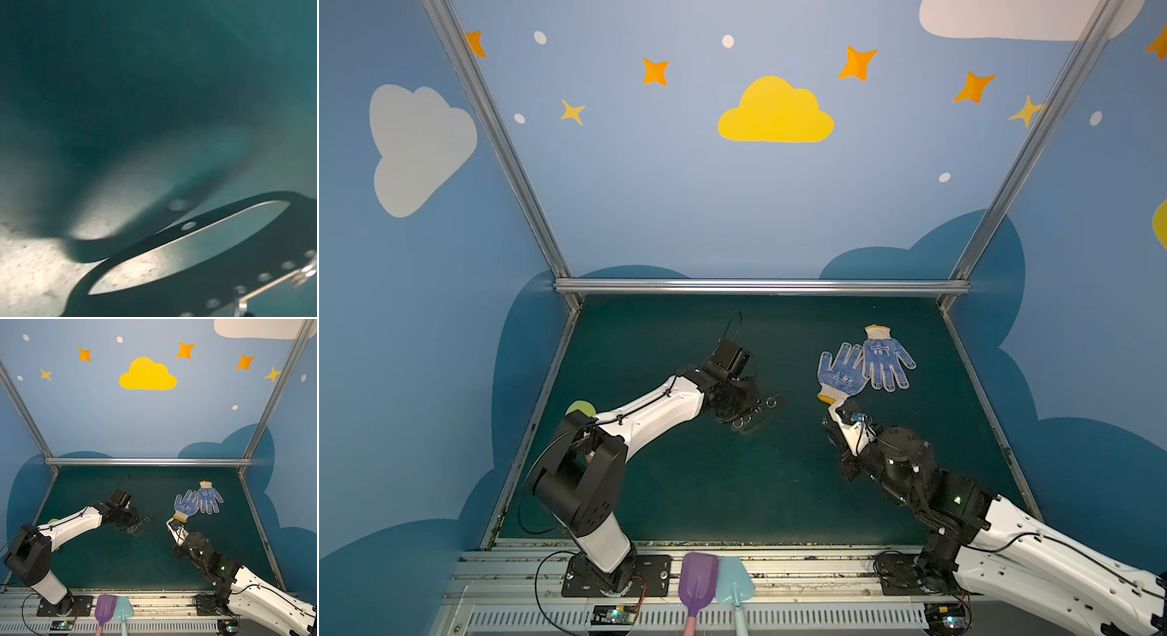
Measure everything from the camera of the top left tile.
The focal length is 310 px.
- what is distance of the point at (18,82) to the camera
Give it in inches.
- 6 inches
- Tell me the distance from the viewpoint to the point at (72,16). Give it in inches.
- 6 inches
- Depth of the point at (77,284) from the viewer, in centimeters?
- 17 centimeters
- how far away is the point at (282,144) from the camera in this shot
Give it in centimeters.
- 19 centimeters
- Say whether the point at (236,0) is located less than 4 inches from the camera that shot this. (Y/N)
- N
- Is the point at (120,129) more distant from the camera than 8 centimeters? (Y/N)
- Y
